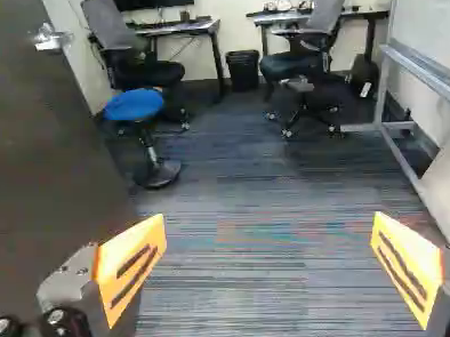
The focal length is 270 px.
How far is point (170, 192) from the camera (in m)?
1.723
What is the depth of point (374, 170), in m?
1.727
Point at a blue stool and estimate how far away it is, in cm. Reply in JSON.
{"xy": [133, 110], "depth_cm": 149.5}
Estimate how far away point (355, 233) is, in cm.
133.9
